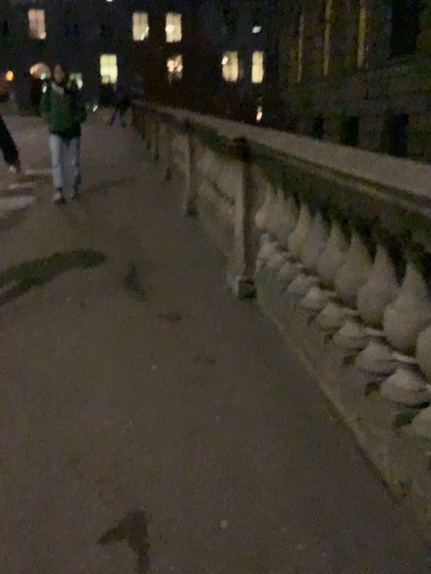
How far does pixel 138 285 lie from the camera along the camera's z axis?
4.64 m

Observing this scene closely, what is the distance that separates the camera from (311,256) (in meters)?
3.11

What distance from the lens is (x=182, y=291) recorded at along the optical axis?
14.5ft

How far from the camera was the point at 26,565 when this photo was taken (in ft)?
6.25

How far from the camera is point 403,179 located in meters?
1.83

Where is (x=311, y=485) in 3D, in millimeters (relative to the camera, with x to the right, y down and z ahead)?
(336, 694, 2193)

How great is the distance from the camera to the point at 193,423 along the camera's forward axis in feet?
8.76

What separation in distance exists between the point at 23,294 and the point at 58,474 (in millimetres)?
2439

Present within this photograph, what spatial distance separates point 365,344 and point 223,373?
0.83 meters

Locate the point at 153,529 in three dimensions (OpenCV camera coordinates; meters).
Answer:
(-0.20, 0.78, 2.02)

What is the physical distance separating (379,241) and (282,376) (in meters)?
0.95

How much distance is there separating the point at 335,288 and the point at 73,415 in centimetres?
129

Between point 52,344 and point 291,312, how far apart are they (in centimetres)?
136

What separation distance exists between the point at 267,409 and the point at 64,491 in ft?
3.05

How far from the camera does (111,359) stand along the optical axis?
3.36 m

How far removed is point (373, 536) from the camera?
1.92 meters

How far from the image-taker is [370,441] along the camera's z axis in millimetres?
2286

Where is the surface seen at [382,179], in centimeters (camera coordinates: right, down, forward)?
(52, -34, 197)
